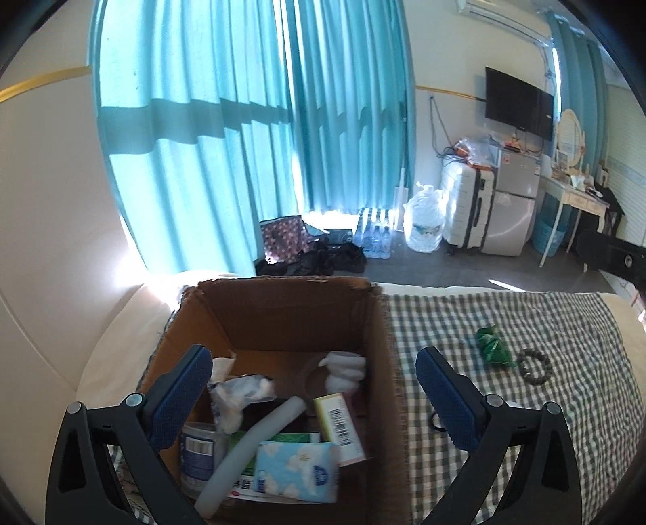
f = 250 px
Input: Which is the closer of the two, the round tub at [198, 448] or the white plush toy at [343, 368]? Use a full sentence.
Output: Comparing the round tub at [198, 448] with the white plush toy at [343, 368], the nearer to the camera is the round tub.
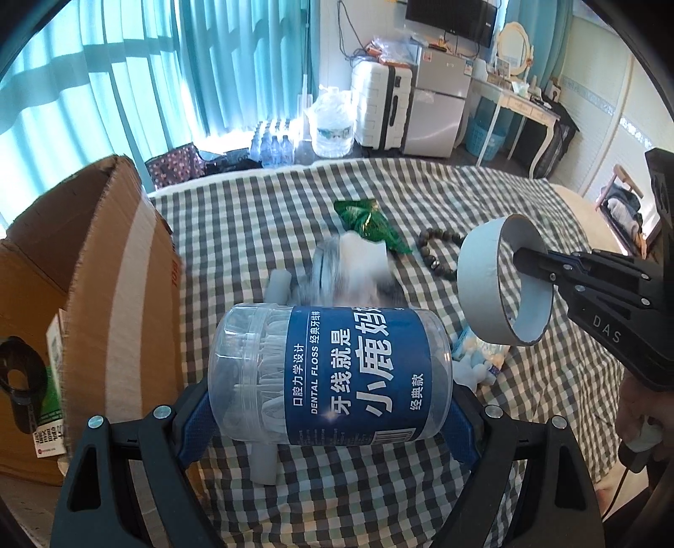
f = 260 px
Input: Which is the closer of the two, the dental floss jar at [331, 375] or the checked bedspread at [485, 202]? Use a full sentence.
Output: Comparing the dental floss jar at [331, 375] with the checked bedspread at [485, 202], the nearer to the camera is the dental floss jar.
